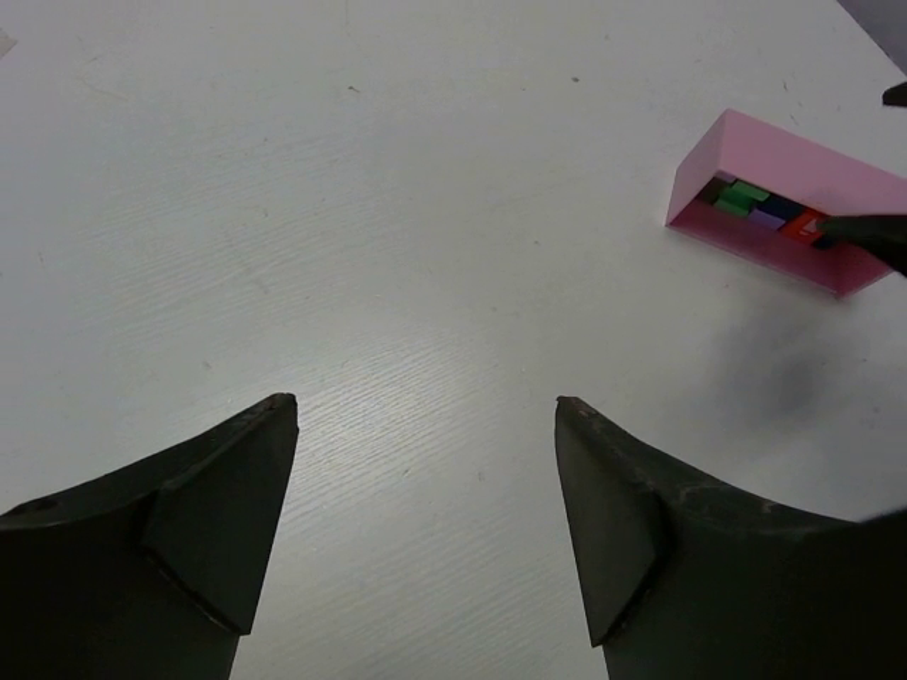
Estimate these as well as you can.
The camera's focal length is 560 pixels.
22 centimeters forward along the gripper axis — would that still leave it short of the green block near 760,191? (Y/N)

Y.

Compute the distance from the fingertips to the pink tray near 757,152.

39.5 centimeters.

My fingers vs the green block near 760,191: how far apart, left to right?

Right by 26.0 centimeters.

